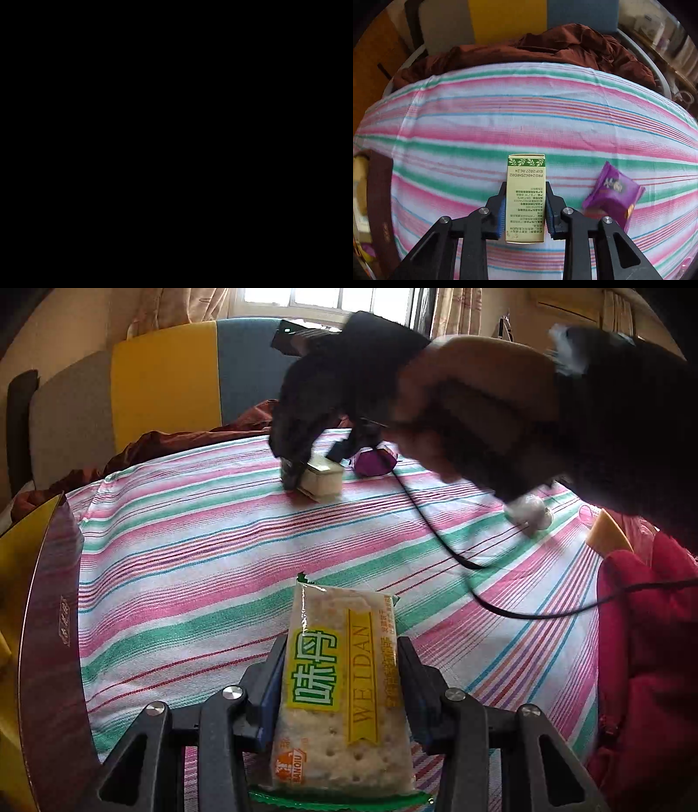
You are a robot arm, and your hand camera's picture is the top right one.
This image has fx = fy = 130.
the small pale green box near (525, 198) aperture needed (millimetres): 29
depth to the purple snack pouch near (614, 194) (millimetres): 94
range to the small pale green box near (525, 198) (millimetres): 92
